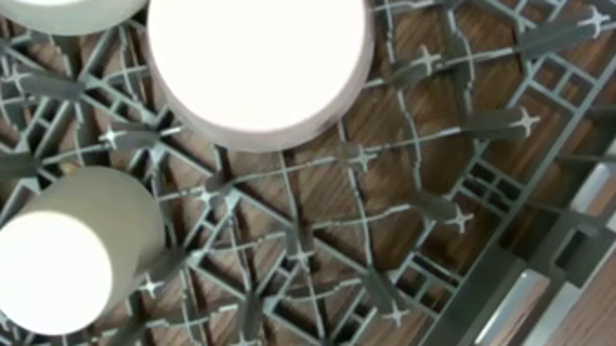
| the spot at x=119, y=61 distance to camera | 34.9 centimeters |
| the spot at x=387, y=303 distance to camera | 29.0 centimeters |
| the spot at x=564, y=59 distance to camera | 35.3 centimeters |
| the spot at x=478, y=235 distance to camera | 36.2 centimeters |
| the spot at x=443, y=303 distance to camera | 36.0 centimeters |
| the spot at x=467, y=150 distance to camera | 35.8 centimeters |
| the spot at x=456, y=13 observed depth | 36.1 centimeters |
